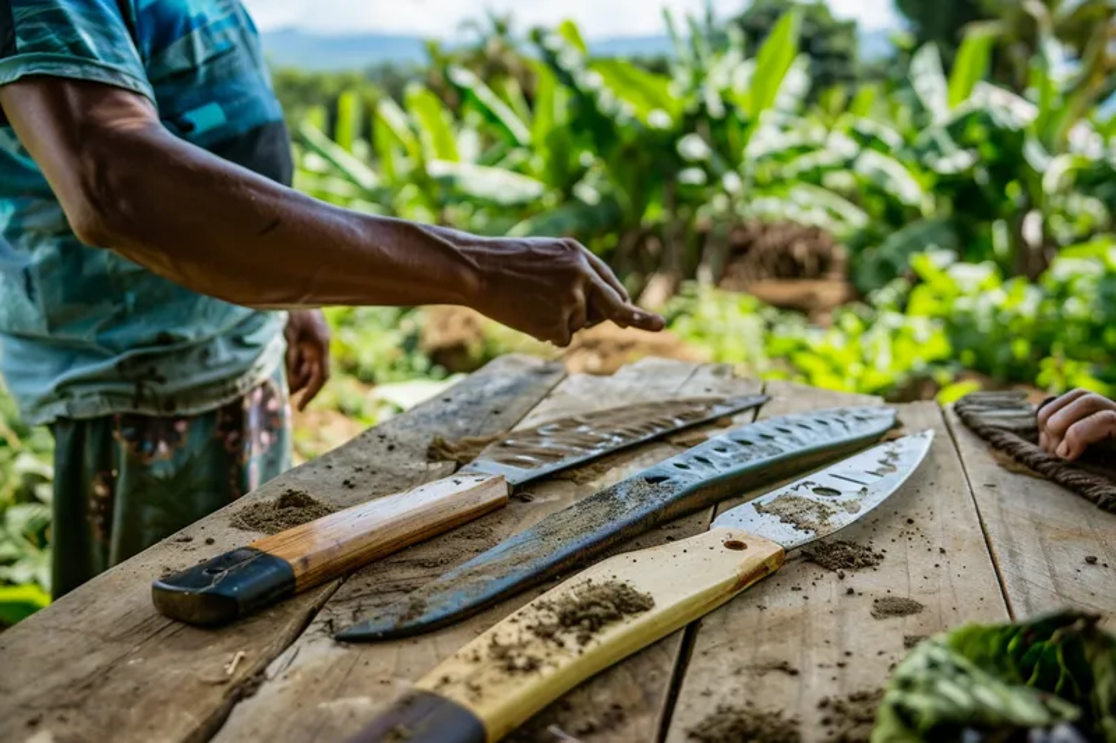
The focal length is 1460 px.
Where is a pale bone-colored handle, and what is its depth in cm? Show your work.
Pixel: (575, 660)
Endpoints: (447, 699), (773, 542)
Apparent span = sqrt((773 - 447)^2 + (699 - 542)^2) = 362 px
True span ≈ 16.4 cm
Distance = focal length * true span / apparent span = 1460 * 16.4 / 362 = 66.1 cm
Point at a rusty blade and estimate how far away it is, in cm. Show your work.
Pixel: (597, 437)
Endpoints: (461, 470), (765, 395)
Apparent span = sqrt((765 - 461)^2 + (470 - 395)^2) = 313 px
True span ≈ 20.2 cm
Distance = focal length * true span / apparent span = 1460 * 20.2 / 313 = 94.2 cm
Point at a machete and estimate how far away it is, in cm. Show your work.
Pixel: (419, 508)
Endpoints: (159, 608), (762, 395)
Apparent span = sqrt((762 - 159)^2 + (608 - 395)^2) = 640 px
True span ≈ 33.9 cm
Distance = focal length * true span / apparent span = 1460 * 33.9 / 640 = 77.3 cm
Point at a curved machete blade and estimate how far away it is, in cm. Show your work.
Pixel: (629, 512)
Endpoints: (336, 637), (893, 411)
Apparent span = sqrt((893 - 336)^2 + (637 - 411)^2) = 601 px
True span ≈ 33.0 cm
Distance = focal length * true span / apparent span = 1460 * 33.0 / 601 = 80.2 cm
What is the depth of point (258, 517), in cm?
81.0
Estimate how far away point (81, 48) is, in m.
0.760
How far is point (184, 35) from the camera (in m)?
0.907
